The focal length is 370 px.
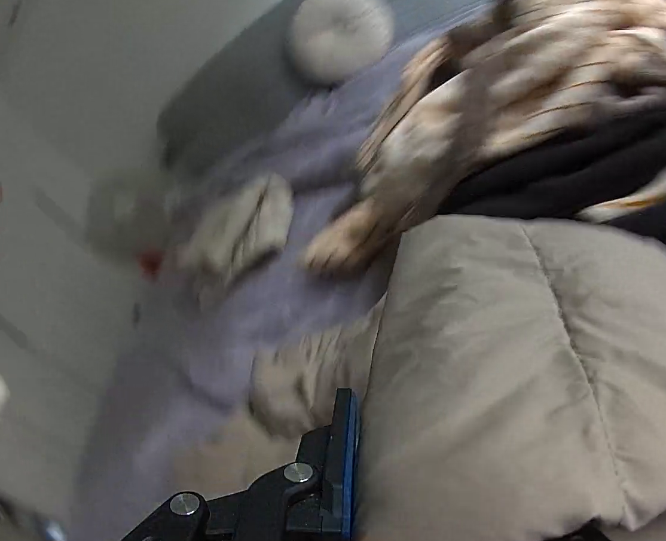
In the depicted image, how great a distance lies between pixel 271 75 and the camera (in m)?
1.35

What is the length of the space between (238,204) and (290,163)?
0.27 meters

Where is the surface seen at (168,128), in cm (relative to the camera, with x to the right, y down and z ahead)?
(-80.5, -70.5, 159.6)

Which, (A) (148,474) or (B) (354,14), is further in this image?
(B) (354,14)

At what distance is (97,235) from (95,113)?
687 mm

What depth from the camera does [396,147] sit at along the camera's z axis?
37.8cm

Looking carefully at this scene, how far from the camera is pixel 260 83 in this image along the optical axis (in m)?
1.37

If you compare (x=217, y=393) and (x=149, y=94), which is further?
(x=149, y=94)

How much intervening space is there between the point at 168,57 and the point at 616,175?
179.7 centimetres

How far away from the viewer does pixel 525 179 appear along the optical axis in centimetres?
29.8

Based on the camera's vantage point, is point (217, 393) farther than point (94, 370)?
No

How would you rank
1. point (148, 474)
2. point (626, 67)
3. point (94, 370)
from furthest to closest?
point (94, 370) > point (148, 474) > point (626, 67)

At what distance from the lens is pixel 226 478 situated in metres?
0.39

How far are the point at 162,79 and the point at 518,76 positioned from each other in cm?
170.8

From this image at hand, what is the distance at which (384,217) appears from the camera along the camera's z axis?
0.43 meters

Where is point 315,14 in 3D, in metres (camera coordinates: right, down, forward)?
(-0.085, -0.983, 1.167)

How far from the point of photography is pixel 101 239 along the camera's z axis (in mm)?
1819

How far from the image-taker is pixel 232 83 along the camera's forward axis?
55.12 inches

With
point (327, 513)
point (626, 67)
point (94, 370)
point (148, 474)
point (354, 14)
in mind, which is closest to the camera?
point (327, 513)

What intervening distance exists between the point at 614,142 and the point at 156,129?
1905 mm

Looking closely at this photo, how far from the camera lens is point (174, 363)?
78.4 cm

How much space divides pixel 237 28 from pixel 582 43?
1518mm

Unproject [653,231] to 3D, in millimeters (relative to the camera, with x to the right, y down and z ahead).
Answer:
(252, -40, 212)
